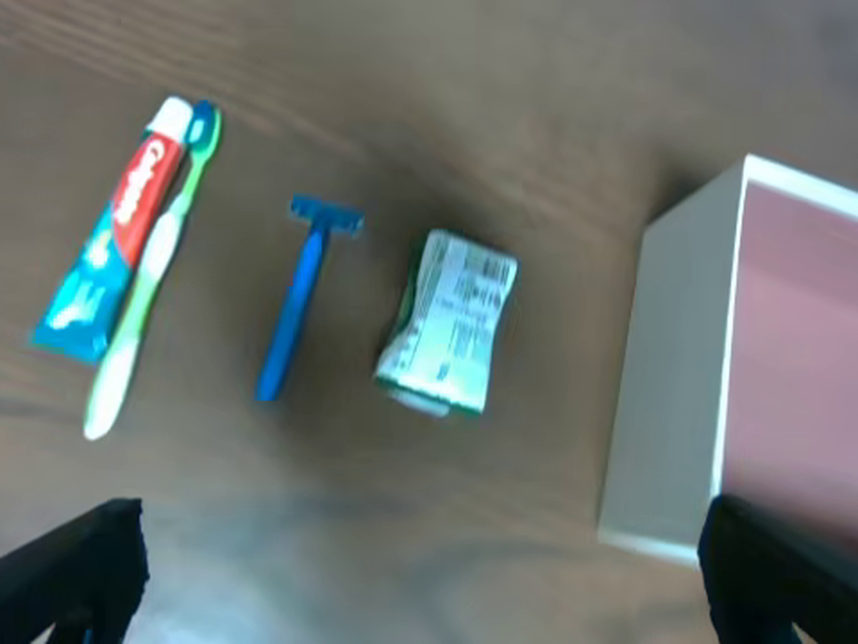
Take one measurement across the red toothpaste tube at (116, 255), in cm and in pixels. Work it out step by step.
True size ≈ 13.6 cm
Opposite edges: (62, 353), (189, 125)
Size in pixels = sqrt((189 - 62)^2 + (353 - 125)^2) = 261 px
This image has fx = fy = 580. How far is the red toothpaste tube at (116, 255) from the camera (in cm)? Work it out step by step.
Distance from the camera = focal length * true size / size in pixels = 580 * 13.6 / 261 = 30.2 cm
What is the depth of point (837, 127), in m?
0.43
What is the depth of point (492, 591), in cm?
29.8
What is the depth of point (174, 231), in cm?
30.8
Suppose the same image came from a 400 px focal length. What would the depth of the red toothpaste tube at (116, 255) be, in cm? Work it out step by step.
Distance from the camera = focal length * true size / size in pixels = 400 * 13.6 / 261 = 20.8 cm
